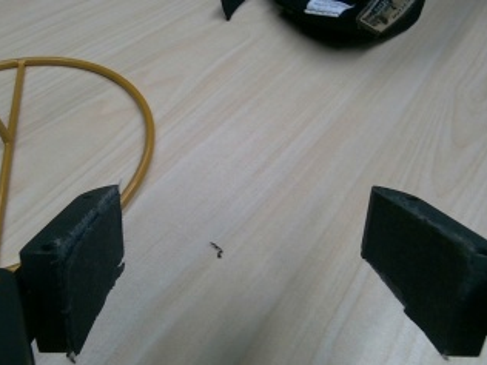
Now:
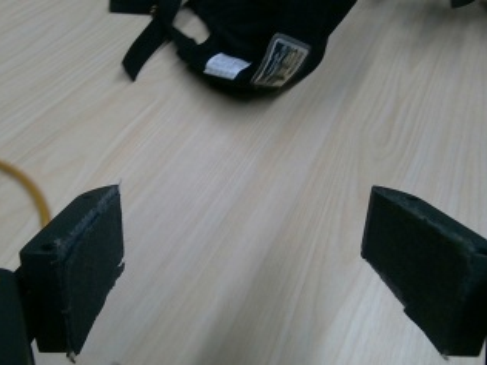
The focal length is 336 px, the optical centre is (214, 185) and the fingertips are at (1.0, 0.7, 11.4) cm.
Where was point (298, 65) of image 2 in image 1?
[405, 9]
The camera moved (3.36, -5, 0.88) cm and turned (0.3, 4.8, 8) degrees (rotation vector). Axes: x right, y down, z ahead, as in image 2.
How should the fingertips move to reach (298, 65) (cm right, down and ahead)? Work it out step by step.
Same point in image 1: (405, 9)
Lens distortion: small
With the camera's turn undone = (405, 9) rotated by (-0.3, -4.8, -8) degrees = (344, -4)
Parallax in y = -4 − 65 = -69 px
Pixels from centre = -4 − 185 = -189 px
Depth = (focal length × move down − pixels from centre × move ahead) ÷ parallax = (336 × (-5) − (-189) × 0.88) ÷ (-69) = (-1680 − (-166.32)) ÷ (-69) = -1513.68 ÷ (-69) = 21.9 cm
Right of the camera = (x − centre x) × depth ÷ focal length = (298 − 214) × 21.9 ÷ 336 = 5.5 cm
Down from the camera = (y − centre y) × depth ÷ focal length = (65 − 185) × 21.9 ÷ 336 = -7.8 cm
From the fingertips = (right, down, depth) − fingertips = (5.5, -7.8, 21.9) − (1.0, 0.7, 11.4) = (4.5, -8.5, 10.5) cm
Between the fingers? no
